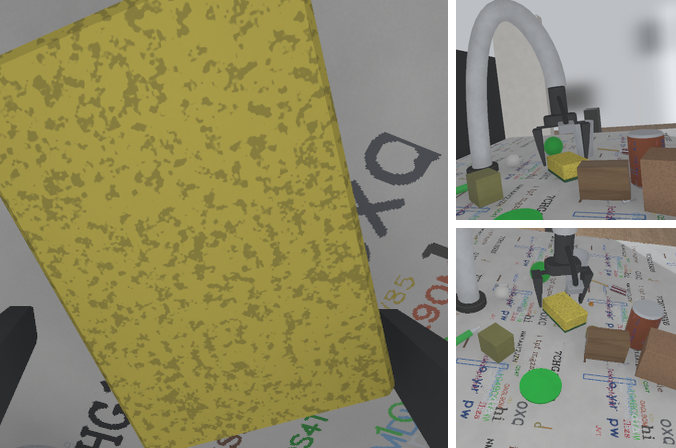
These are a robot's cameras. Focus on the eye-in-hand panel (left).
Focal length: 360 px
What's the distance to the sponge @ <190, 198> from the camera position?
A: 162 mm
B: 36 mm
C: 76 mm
C
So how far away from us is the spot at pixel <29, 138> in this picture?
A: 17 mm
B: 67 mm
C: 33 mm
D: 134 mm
B
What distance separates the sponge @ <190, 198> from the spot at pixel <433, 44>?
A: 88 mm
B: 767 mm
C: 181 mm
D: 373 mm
A
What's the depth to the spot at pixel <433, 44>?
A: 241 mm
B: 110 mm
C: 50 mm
B
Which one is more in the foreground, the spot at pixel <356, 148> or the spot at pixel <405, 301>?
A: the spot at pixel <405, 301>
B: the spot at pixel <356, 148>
B
